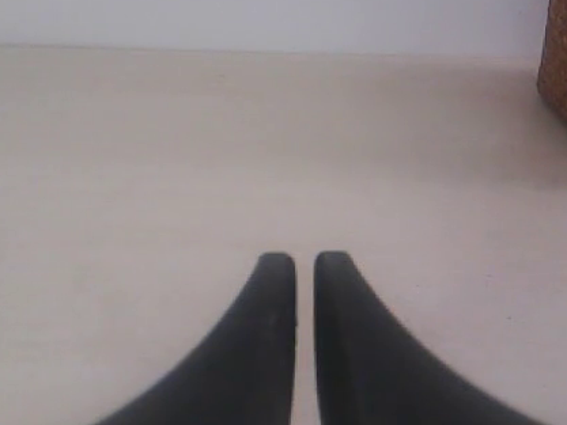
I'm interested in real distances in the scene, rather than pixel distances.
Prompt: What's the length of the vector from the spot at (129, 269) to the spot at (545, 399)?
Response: approx. 23.7cm

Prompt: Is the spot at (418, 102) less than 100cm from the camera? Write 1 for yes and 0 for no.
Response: 1

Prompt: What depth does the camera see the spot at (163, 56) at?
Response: approx. 66.7cm

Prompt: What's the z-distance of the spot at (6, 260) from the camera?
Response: approx. 41.3cm

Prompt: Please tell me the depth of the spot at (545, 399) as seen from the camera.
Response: approx. 33.2cm

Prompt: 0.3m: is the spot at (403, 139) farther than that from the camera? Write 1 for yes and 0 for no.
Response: 1

